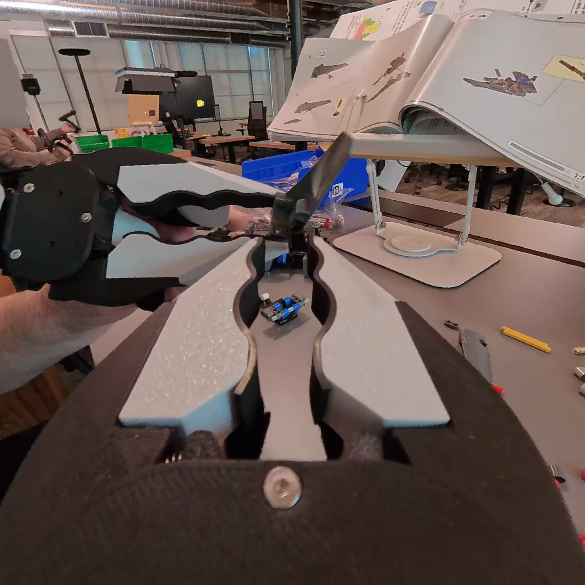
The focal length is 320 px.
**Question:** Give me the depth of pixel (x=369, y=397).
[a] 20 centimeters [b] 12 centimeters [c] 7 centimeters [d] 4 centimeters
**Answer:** c

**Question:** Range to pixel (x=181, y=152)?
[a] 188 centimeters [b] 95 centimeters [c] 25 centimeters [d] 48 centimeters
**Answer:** a

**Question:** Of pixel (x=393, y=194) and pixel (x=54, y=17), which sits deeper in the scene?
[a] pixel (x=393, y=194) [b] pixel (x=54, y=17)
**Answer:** b

